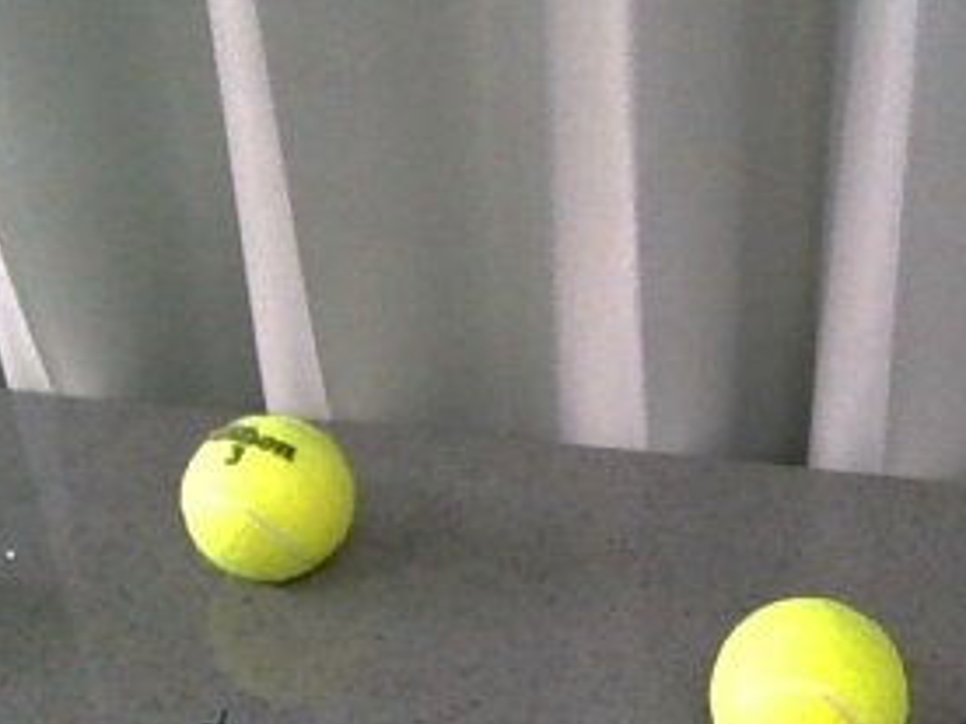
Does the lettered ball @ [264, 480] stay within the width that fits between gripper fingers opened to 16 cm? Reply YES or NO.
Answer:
YES.
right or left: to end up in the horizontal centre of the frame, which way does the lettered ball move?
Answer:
right
